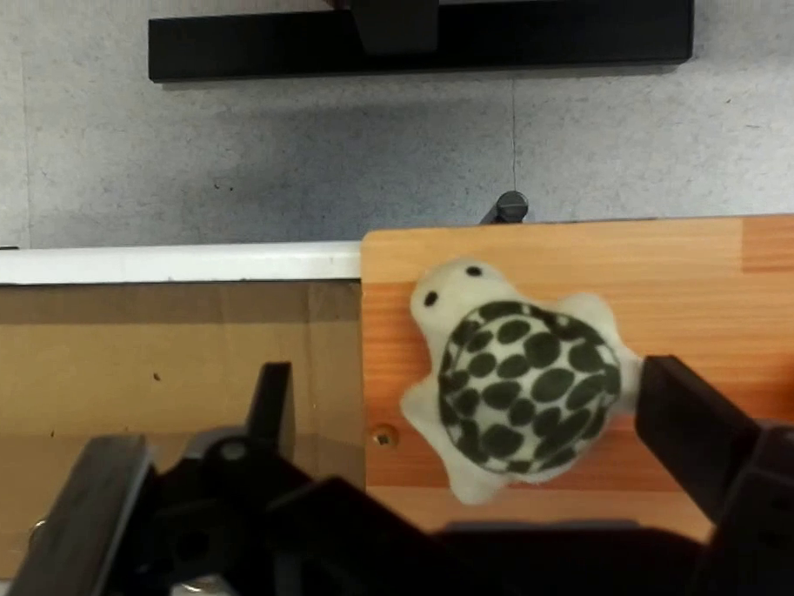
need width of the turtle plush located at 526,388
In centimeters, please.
Roughly 6.4 cm
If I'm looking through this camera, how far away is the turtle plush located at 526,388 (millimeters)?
Roughly 164 mm
